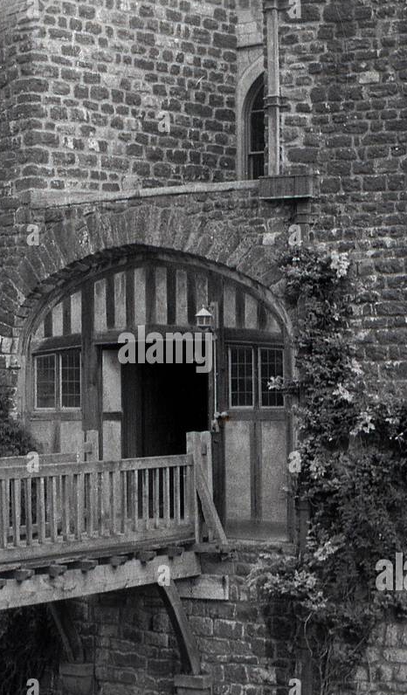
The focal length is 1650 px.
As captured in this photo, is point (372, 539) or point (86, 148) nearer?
point (372, 539)

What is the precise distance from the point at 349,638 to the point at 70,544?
311 cm

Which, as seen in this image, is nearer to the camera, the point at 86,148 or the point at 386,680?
the point at 386,680

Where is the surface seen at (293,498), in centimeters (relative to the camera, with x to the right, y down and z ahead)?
(93, 156, 1710)

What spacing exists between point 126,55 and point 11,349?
3.87 m

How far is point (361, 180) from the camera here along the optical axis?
1692cm

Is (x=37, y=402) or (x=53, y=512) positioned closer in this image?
(x=53, y=512)

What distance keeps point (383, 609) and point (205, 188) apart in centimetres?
481

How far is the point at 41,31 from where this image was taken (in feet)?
62.7

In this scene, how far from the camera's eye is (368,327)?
665 inches

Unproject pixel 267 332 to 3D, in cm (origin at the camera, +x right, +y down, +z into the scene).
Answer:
(68, -16, 1755)

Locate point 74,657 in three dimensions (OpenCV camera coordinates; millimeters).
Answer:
(-1434, 3449, 18295)

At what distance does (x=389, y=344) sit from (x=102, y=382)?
359cm

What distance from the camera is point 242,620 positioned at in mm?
17227

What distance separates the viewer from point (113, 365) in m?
18.8

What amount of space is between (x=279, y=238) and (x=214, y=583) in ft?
12.1

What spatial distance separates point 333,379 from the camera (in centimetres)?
1691

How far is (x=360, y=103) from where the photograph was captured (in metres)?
17.0

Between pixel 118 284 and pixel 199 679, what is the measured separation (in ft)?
14.7

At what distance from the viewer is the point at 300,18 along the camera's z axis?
17074mm

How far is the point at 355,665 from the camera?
1657 centimetres
